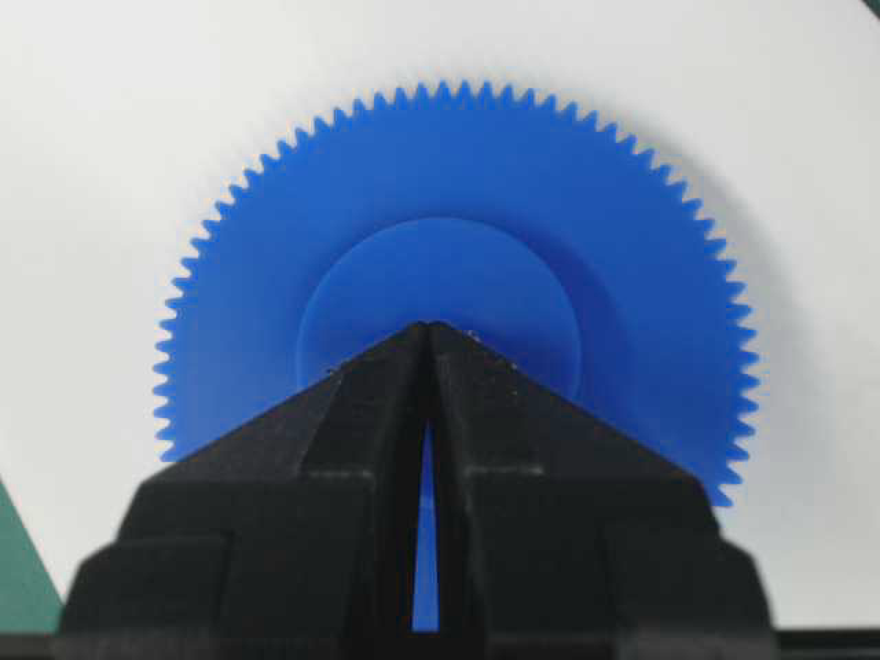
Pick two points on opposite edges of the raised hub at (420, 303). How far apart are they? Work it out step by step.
Actual size ≈ 5.0 cm
Edges: (312, 298), (575, 311)
Apparent size = √((575 − 312)² + (311 − 298)²) = 263 px
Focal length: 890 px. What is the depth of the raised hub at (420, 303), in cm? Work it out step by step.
Depth = focal length × actual size / apparent size = 890 × 5.0 / 263 = 16.9 cm
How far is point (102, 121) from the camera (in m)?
0.203
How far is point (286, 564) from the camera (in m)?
0.070
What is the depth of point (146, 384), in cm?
19.7
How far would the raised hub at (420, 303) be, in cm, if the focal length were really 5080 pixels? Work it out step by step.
Depth = focal length × actual size / apparent size = 5080 × 5.0 / 263 = 96.6 cm
